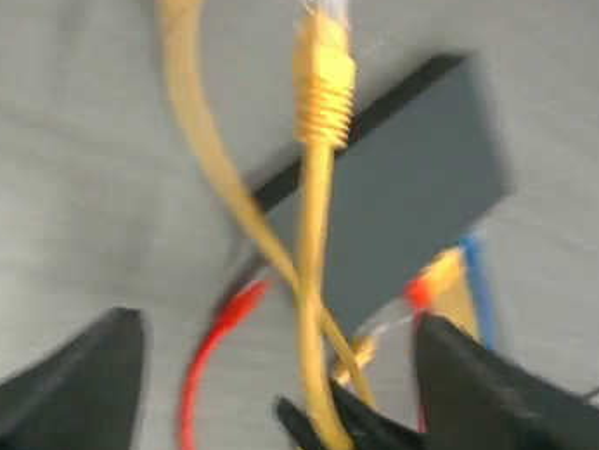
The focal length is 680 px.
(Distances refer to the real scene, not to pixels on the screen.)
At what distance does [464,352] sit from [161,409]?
0.279 metres

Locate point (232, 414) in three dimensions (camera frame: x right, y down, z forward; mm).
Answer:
(-39, 109, 389)

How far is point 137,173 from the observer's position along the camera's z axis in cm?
32.2

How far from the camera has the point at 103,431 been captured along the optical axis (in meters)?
0.114

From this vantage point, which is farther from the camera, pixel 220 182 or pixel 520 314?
pixel 520 314

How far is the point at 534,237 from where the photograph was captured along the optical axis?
502 millimetres

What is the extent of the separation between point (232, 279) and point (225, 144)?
0.073 m

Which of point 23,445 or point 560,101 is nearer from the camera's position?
point 23,445

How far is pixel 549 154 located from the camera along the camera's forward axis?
48.8cm

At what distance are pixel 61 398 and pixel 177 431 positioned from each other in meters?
0.293

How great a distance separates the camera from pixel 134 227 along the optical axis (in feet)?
1.078

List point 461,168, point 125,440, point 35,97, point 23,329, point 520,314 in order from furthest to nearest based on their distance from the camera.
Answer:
point 520,314 → point 461,168 → point 23,329 → point 35,97 → point 125,440

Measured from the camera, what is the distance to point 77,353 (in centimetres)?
11.2

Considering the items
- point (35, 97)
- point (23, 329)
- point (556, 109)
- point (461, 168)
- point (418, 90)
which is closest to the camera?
point (35, 97)

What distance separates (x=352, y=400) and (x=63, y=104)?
18.1cm

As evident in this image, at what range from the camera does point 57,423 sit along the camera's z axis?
9.2 centimetres

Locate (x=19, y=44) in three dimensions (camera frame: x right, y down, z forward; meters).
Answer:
(-0.116, -0.075, 0.281)

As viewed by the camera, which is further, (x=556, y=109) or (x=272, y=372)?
(x=556, y=109)

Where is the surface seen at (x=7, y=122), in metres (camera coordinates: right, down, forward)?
(-0.123, -0.043, 0.286)

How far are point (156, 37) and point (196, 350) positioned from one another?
0.534ft

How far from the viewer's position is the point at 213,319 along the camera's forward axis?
1.201 ft

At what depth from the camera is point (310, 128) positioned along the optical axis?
16.4 centimetres

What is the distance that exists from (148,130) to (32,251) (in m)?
0.077
